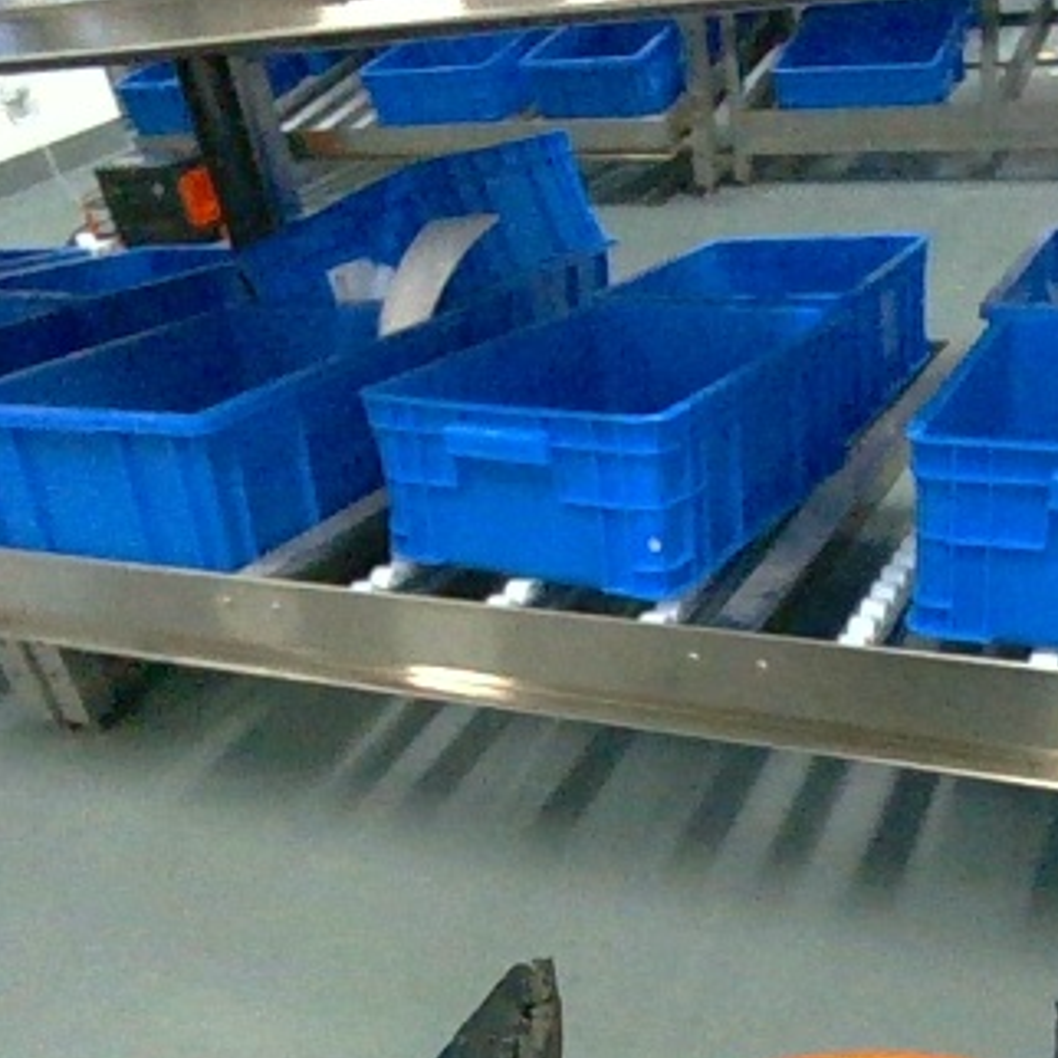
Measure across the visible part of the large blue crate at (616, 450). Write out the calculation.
True size ≈ 44.5 cm
Endpoints: (382, 450), (813, 450)
Size in the image = 813 - 382 = 431 px
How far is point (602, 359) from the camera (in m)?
1.571
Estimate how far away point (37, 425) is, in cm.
129.0
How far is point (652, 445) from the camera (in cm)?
110.6
